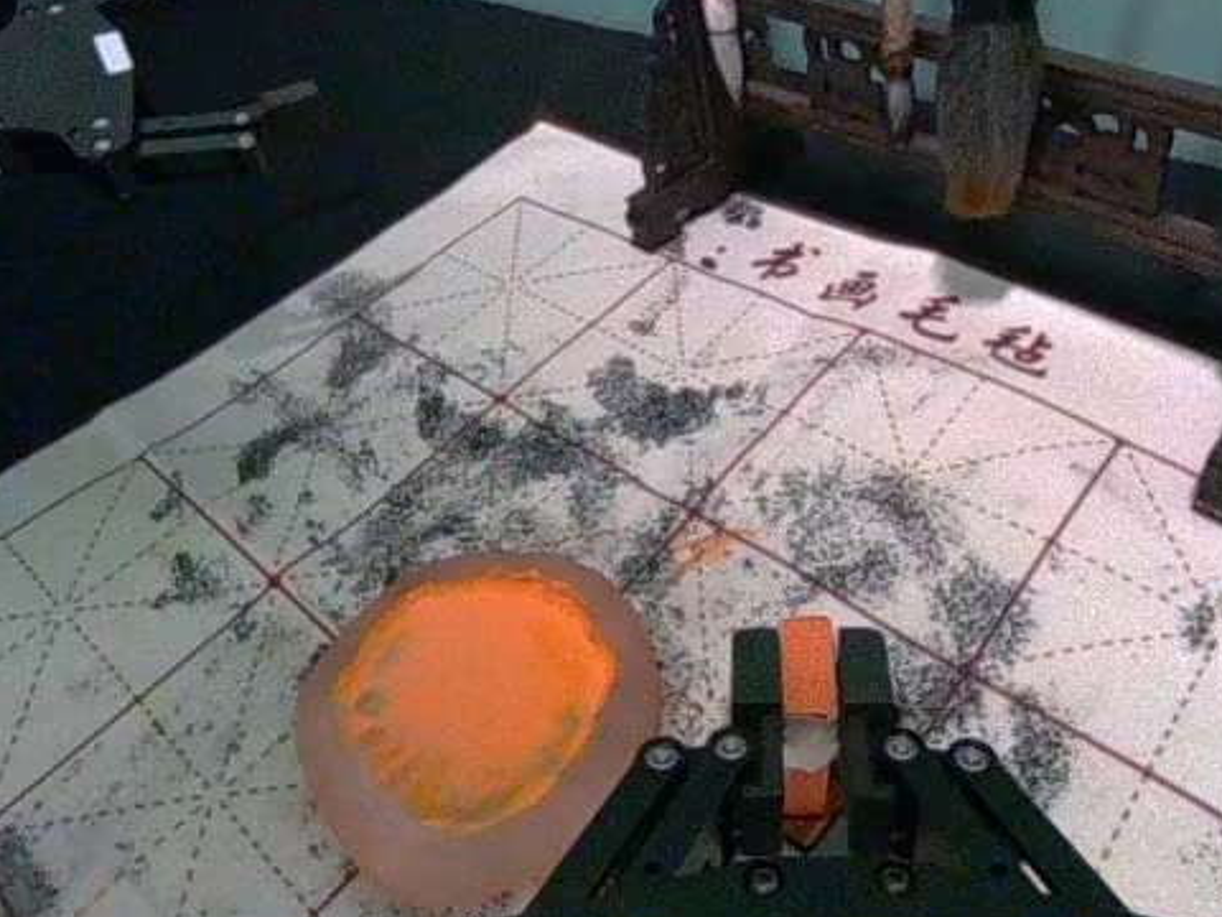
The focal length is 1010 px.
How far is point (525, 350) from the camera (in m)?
0.397
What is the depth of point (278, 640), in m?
0.311
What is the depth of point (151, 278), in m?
0.470
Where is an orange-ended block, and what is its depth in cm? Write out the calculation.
Pixel: (808, 635)
Edges: (806, 617), (811, 719)
Size in pixels = √((811 - 806)² + (719 - 617)²) = 102 px
Physical size ≈ 1.5 cm
Distance from the camera = focal length × physical size / size in pixels = 1010 × 1.5 / 102 = 14.9 cm
